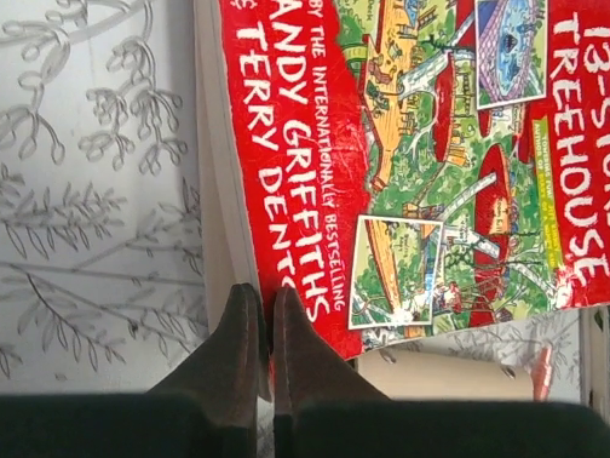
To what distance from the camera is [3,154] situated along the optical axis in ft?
0.435

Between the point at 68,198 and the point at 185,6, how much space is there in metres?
0.067

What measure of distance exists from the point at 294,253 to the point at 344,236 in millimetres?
19

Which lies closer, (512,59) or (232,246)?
(232,246)

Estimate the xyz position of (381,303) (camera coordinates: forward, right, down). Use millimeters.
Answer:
(173, 25, 25)

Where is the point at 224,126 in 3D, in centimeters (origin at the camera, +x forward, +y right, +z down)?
(14.5, -2.3, -2.9)

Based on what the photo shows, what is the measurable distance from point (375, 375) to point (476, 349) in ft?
0.225

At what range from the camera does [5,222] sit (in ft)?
0.442

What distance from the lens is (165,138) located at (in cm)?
15.5

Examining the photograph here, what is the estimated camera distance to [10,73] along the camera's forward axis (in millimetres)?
132

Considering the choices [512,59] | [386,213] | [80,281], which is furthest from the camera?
[512,59]

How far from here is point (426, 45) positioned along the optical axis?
0.176 meters

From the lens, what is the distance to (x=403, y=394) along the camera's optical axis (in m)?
0.203

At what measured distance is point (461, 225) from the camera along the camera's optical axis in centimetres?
19.0

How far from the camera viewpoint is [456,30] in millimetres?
182

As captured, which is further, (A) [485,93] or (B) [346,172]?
(A) [485,93]

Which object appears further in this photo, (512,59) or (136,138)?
(512,59)

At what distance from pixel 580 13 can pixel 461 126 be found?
0.079 metres

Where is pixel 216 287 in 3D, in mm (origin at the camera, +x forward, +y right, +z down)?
(163, -28, 18)

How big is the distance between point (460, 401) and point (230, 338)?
0.072 meters

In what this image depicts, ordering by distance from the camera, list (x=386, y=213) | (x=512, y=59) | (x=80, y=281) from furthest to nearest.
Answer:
(x=512, y=59), (x=386, y=213), (x=80, y=281)

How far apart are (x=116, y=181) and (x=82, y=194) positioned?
10mm

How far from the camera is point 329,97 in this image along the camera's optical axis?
15.9cm
